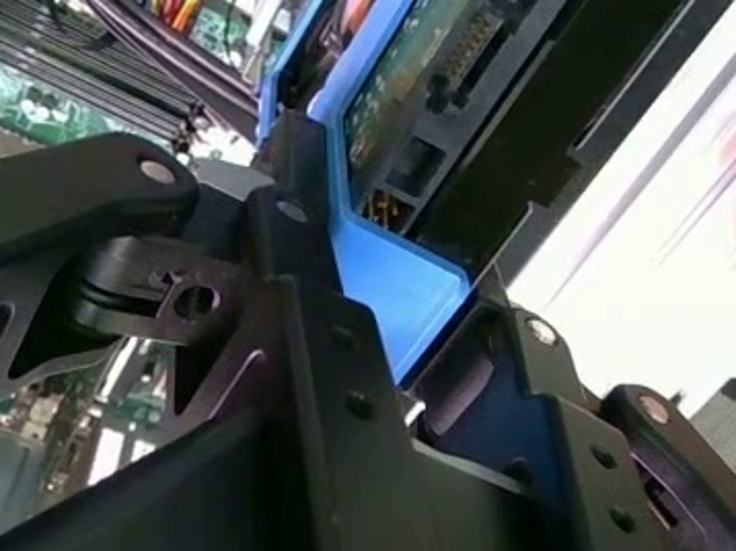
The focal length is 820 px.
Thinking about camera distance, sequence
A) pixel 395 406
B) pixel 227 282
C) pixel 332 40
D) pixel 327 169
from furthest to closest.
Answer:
pixel 332 40
pixel 327 169
pixel 227 282
pixel 395 406

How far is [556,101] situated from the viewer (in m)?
0.128

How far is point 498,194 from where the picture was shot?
136 millimetres

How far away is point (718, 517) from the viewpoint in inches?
4.18

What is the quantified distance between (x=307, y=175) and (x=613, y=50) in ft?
0.165

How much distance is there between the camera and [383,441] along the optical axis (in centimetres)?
7.9

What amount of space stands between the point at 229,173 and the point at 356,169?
0.084 ft

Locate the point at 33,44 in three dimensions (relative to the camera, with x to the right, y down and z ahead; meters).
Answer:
(-0.150, -0.104, 0.351)

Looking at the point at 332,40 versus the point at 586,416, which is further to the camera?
the point at 332,40

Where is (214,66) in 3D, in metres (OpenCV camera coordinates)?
(-0.057, -0.078, 0.297)

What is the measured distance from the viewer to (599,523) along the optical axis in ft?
0.278

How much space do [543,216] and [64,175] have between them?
0.254 feet

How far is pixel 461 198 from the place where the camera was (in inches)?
5.38

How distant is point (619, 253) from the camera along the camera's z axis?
0.466 metres

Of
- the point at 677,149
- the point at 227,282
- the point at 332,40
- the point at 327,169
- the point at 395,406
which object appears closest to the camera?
the point at 395,406

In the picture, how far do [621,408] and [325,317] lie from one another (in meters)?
0.053

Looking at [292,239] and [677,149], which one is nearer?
[292,239]

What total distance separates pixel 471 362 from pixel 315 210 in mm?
34

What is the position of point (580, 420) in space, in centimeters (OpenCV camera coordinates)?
(2.6, 1.8, 10.2)

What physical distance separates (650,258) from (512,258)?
356mm

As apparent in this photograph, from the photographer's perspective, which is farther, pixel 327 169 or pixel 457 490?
pixel 327 169

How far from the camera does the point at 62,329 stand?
0.100 metres

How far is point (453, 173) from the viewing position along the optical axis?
135 millimetres
